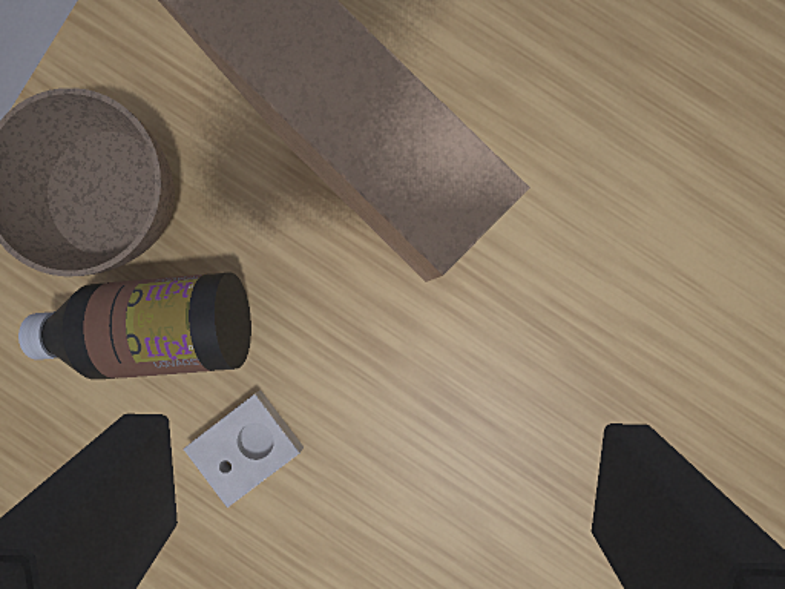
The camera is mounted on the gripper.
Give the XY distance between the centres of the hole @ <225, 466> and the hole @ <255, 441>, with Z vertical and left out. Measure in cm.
2.7
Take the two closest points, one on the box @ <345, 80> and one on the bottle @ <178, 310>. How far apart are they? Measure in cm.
8.3
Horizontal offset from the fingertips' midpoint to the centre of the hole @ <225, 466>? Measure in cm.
14.6
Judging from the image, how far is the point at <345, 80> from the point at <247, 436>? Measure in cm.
26.4
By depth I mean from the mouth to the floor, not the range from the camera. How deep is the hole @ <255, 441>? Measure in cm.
0.8
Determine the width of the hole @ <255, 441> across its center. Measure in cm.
2.5
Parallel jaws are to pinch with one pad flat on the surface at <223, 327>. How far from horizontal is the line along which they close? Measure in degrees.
1
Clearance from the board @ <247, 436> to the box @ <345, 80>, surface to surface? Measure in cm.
13.4
